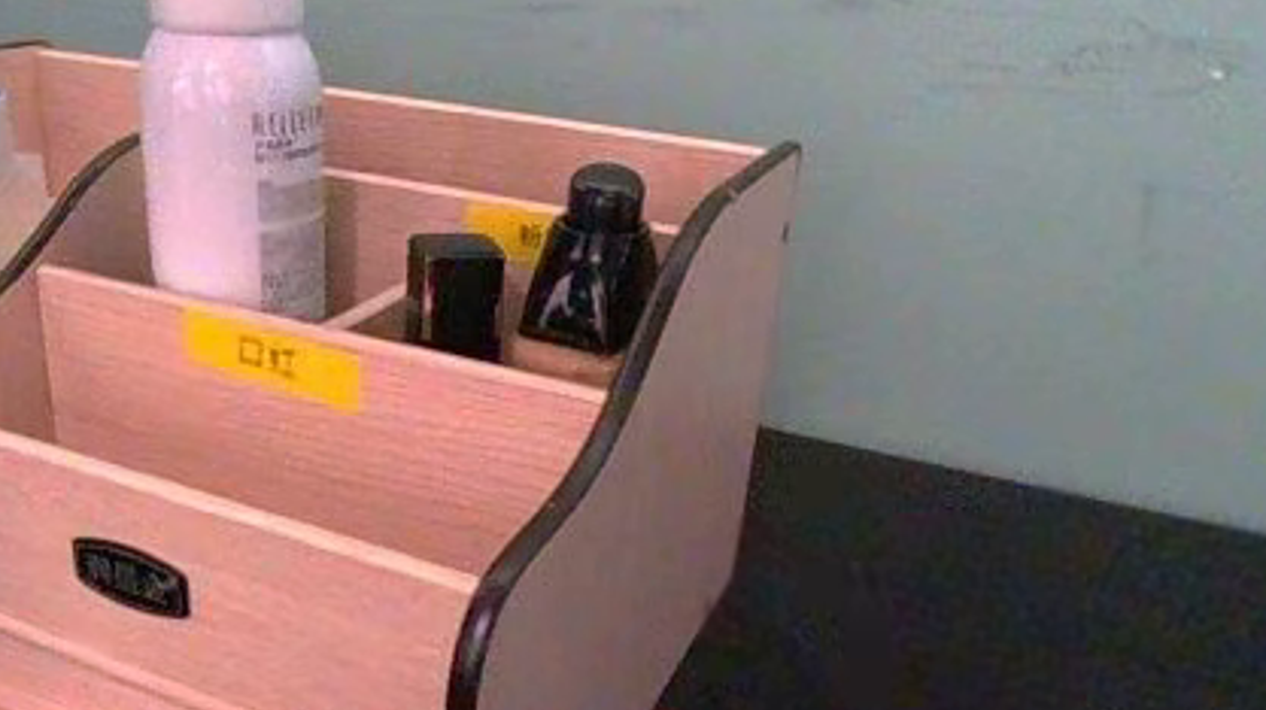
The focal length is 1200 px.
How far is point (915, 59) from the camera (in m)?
0.421
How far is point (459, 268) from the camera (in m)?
0.272
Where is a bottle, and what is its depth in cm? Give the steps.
Pixel: (232, 83)
Opposite edges: (144, 106), (320, 106)
Span in the image = 320 − 144 = 176 px
Physical span ≈ 4.1 cm
Distance from the camera = focal length × physical span ÷ span in the image = 1200 × 4.1 ÷ 176 = 28.0 cm
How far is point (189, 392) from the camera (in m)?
0.296
